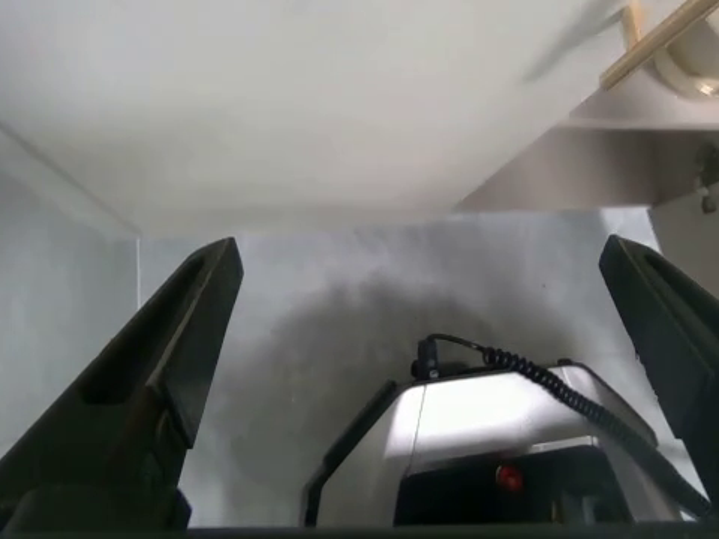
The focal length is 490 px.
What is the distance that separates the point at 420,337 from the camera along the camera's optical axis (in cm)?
77.8

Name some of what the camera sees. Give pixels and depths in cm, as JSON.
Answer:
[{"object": "closed door", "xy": [285, 104], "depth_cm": 27.9}]

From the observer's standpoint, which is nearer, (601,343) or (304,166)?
(304,166)

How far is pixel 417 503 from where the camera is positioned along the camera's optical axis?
1.739 ft

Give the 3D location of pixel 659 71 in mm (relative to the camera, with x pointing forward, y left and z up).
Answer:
(435, -277, 183)

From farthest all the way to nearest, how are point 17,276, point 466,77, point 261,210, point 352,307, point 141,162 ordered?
point 352,307 → point 261,210 → point 17,276 → point 141,162 → point 466,77

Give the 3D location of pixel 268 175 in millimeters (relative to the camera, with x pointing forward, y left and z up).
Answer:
(405, 74, 76)

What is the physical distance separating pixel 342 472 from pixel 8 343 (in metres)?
0.327

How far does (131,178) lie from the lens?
388 mm

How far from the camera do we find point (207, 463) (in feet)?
2.279

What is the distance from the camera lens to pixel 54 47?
214mm

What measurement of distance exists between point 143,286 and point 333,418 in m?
0.335

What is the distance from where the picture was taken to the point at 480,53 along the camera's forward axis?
24.0 centimetres

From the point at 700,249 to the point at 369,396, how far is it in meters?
0.532

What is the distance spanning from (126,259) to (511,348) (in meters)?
0.599

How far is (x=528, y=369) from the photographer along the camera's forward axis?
0.548m

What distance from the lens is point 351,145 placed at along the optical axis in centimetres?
34.8

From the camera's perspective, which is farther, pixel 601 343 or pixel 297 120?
pixel 601 343
